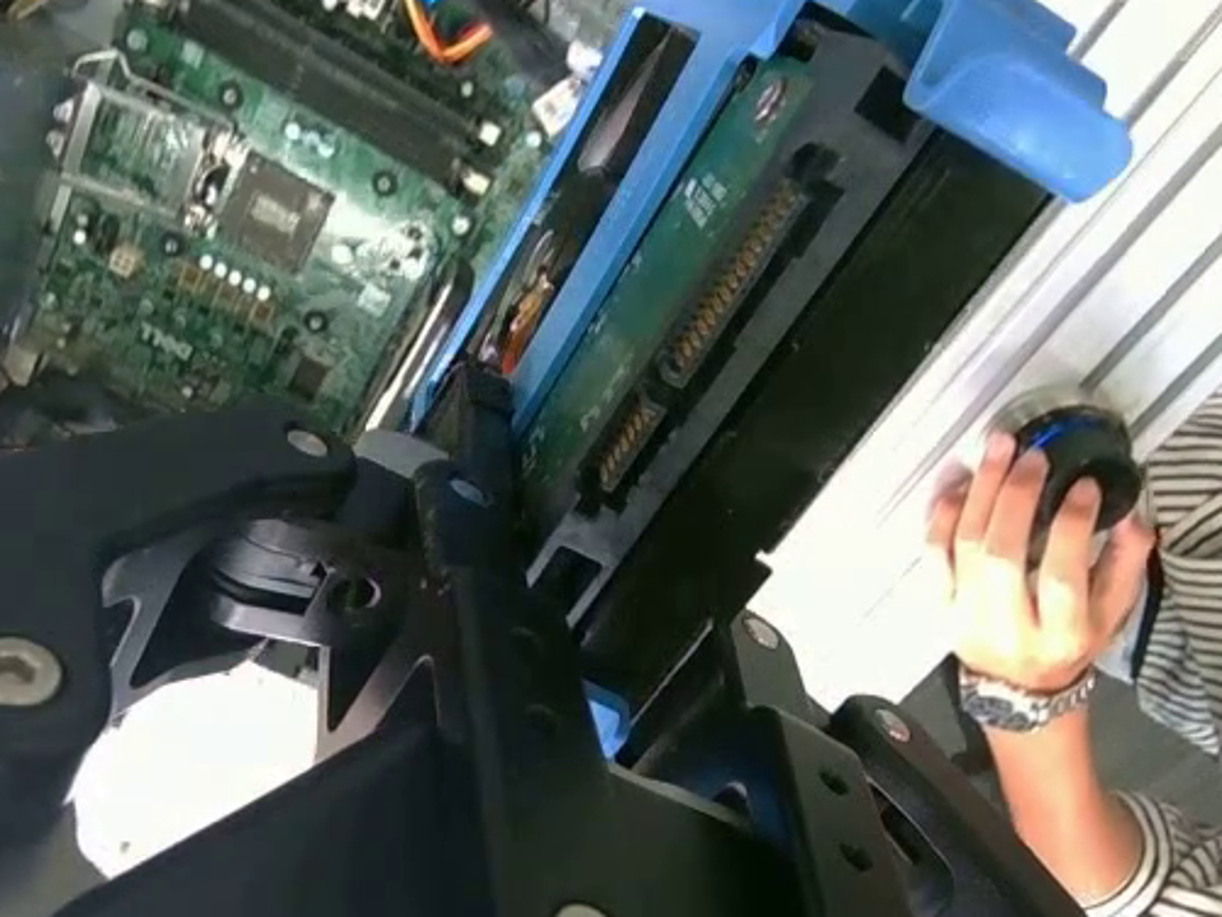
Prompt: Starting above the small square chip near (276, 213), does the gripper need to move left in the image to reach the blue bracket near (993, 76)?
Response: no

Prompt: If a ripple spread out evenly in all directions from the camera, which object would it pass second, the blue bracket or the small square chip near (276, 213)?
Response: the small square chip

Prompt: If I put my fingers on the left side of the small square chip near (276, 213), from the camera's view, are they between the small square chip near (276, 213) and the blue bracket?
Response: no

